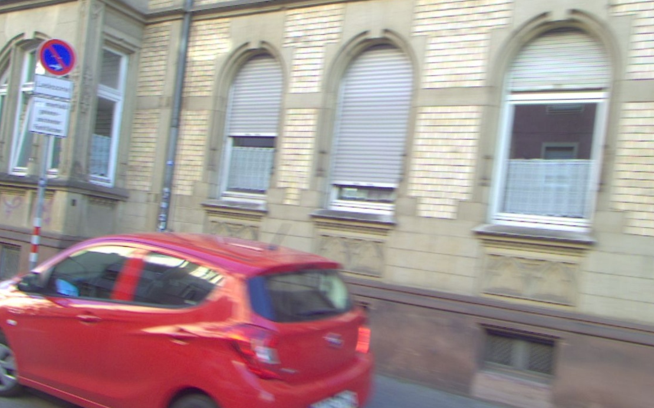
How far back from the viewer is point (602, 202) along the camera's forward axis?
5.67 m

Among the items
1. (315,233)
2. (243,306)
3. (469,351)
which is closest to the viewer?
(243,306)

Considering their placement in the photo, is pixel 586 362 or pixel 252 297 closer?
pixel 252 297

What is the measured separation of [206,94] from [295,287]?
5.77m

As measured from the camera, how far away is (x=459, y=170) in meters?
6.61

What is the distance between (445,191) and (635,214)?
2006 mm

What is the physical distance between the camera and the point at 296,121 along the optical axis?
8.03m

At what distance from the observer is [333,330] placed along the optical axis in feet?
13.0

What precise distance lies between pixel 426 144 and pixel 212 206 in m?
3.40

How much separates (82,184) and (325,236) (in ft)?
13.1

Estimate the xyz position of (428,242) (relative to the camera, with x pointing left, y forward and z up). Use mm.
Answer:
(-1179, 6674, -434)

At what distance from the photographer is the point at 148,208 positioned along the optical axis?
931 cm

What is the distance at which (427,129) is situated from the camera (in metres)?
6.86

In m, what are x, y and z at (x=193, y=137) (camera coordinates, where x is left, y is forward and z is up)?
(2.02, 9.12, 0.96)

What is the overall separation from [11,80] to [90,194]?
265 cm

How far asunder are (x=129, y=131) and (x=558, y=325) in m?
7.21

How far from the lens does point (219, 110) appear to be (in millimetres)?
8920

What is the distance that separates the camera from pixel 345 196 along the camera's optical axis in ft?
25.7

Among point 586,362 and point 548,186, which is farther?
point 548,186

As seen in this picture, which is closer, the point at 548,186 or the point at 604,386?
the point at 604,386

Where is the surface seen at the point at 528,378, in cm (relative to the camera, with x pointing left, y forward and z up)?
(-213, 592, -178)

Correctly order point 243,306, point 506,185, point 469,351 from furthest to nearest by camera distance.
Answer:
1. point 506,185
2. point 469,351
3. point 243,306

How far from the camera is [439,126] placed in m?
6.77
